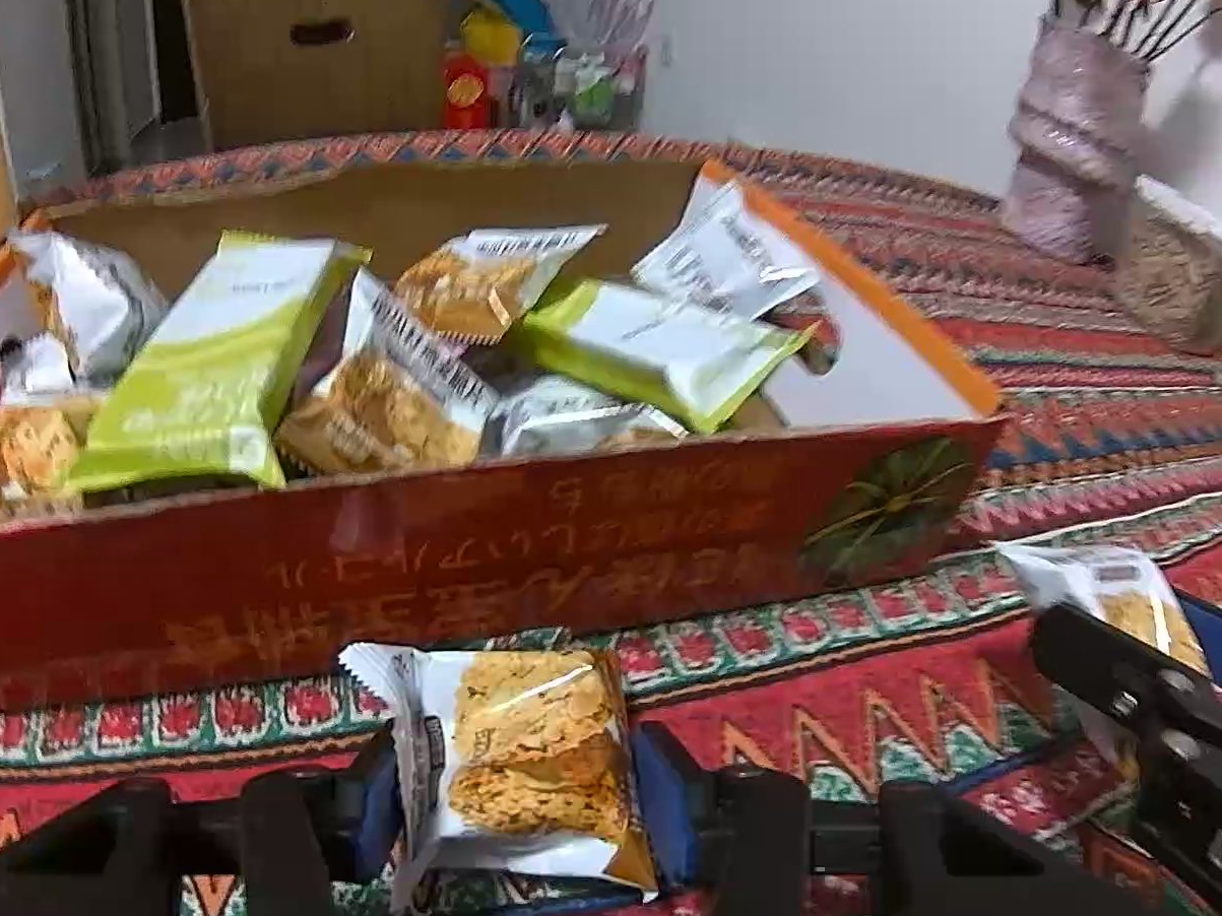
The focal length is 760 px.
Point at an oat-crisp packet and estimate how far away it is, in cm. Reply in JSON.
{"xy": [515, 761], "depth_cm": 14.6}
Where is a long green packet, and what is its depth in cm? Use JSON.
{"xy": [695, 362], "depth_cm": 21.5}
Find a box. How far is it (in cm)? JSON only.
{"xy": [210, 586], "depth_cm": 15.8}
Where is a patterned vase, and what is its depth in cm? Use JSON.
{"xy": [1079, 119], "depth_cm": 47.2}
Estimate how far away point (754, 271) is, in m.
0.275
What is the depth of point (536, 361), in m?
0.270
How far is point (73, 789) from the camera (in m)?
0.163
